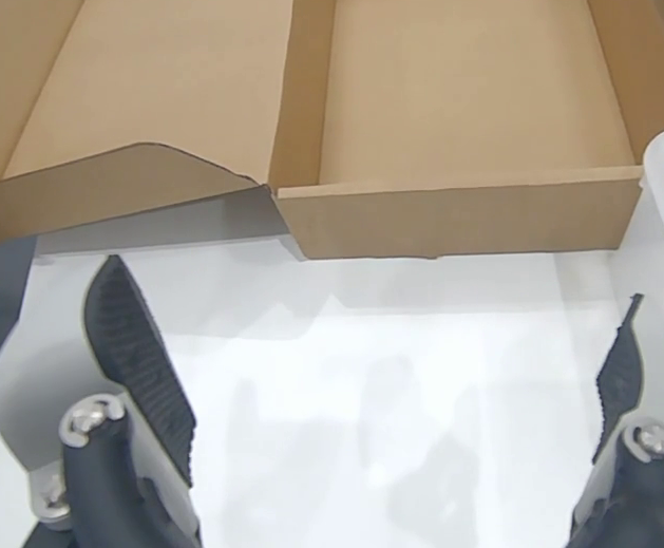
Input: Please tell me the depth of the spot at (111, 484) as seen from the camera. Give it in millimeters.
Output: 76 millimeters
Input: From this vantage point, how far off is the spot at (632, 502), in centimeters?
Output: 7.2 centimeters
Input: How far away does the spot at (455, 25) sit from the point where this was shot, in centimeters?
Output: 38.4 centimeters
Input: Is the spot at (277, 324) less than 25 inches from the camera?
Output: yep
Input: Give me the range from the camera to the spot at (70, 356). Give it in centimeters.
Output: 8.8 centimeters
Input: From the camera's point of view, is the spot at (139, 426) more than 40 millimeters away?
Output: yep
